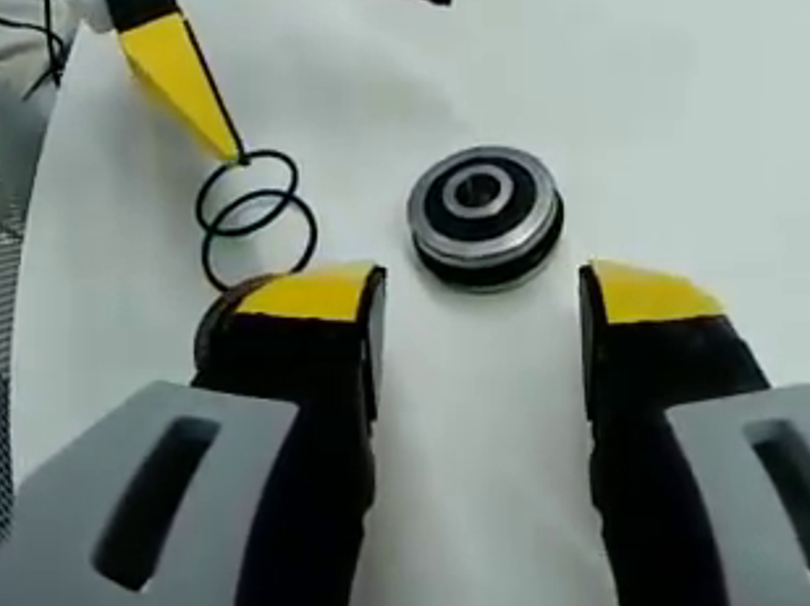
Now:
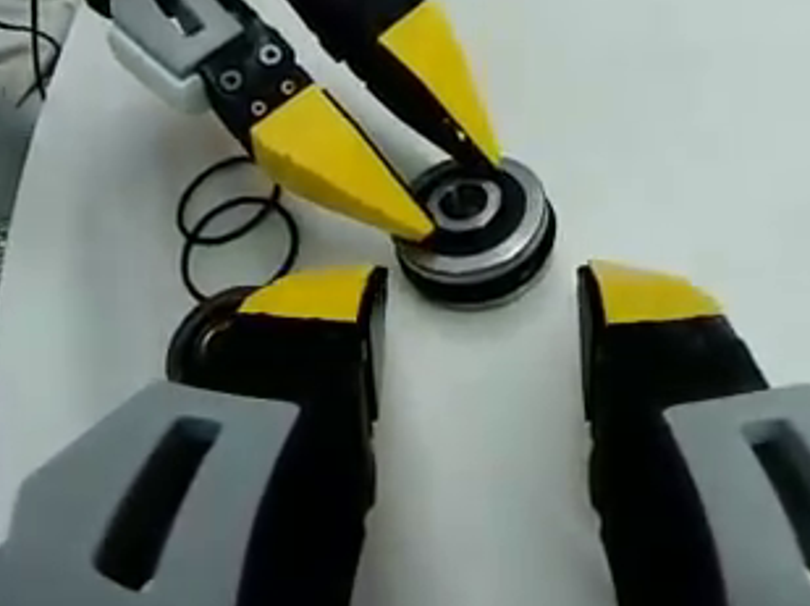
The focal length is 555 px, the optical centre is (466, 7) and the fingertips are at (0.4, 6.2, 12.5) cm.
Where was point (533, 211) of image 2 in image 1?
[542, 200]
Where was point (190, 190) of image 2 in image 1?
[209, 182]
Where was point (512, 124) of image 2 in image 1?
[523, 118]
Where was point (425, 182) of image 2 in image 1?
[441, 170]
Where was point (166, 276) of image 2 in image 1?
[188, 268]
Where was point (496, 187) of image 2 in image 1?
[508, 177]
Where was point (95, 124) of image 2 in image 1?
[111, 117]
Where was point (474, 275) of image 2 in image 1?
[486, 259]
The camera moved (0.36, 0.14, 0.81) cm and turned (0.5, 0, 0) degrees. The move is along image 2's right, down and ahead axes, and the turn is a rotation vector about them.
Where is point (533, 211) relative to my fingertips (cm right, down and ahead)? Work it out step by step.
Match in image 1: (542, 200)
Lens distortion: small
Without the rotation = (542, 200) rotated by (-0.5, 0, 0) degrees = (542, 205)
Shift in x = 542 - 533 = 9 px, too small to triangulate
Depth: about 13.1 cm
Right of the camera: about 1.7 cm
Down from the camera: about 5.1 cm
From the fingertips = (right, down, depth) - fingertips = (1.7, 5.1, 13.1) - (0.4, 6.2, 12.5) = (1.3, -1.1, 0.6) cm
Between the fingers? maybe
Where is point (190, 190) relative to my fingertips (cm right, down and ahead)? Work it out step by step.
Match in image 1: (209, 182)
Lens distortion: too large to triangulate
Depth: about 18.5 cm
Right of the camera: about -10.6 cm
Down from the camera: about 7.0 cm
From the fingertips = (right, down, depth) - fingertips = (-10.6, 7.0, 18.5) - (0.4, 6.2, 12.5) = (-11.0, 0.8, 6.0) cm
Between the fingers? no
